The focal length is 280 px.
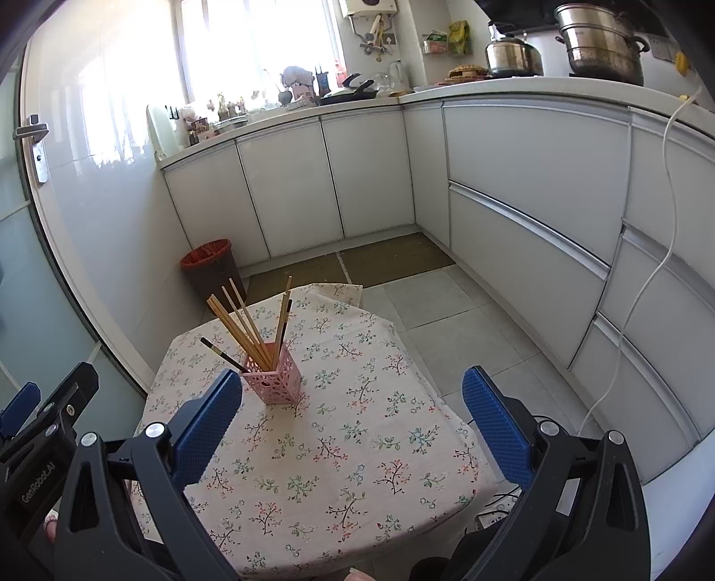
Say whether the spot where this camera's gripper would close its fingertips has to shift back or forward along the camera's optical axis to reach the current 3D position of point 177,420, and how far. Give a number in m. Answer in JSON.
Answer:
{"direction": "back", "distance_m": 0.057}

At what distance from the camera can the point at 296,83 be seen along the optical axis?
1.261 metres

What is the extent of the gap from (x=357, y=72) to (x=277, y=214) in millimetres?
1135

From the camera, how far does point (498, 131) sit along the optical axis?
23.37 inches

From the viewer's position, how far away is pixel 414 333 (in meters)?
0.935

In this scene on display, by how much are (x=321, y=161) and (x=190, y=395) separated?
1118 mm

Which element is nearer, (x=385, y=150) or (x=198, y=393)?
(x=198, y=393)

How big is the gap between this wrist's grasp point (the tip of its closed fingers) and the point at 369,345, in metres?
0.445

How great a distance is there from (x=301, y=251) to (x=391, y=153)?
0.698 m

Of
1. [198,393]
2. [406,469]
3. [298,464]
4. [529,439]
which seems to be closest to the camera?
[529,439]

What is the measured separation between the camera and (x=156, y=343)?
80.2 cm

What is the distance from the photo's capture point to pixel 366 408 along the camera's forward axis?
1.469 ft

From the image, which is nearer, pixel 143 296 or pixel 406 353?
pixel 406 353

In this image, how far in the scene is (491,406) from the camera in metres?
0.086

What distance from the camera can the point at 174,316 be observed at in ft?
3.203

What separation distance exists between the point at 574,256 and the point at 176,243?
1.508 meters

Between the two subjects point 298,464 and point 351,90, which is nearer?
point 298,464

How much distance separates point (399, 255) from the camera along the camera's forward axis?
1375mm

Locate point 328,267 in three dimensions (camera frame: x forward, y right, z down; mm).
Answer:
(1403, -126, -146)

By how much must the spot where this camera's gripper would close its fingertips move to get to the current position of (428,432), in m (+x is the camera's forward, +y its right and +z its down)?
(0.257, 0.117, 0.180)

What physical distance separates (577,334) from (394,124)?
1.182 m

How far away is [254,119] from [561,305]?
185.4cm

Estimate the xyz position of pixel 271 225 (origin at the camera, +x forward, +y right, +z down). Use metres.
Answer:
(1.320, -0.410, -0.354)

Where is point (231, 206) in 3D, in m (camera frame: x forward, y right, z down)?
(1.209, -0.598, -0.438)

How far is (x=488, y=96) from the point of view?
1.835 feet

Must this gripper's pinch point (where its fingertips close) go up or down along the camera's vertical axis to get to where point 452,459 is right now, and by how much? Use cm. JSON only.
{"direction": "down", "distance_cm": 20.7}

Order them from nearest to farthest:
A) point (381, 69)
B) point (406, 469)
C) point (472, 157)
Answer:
point (406, 469) < point (472, 157) < point (381, 69)
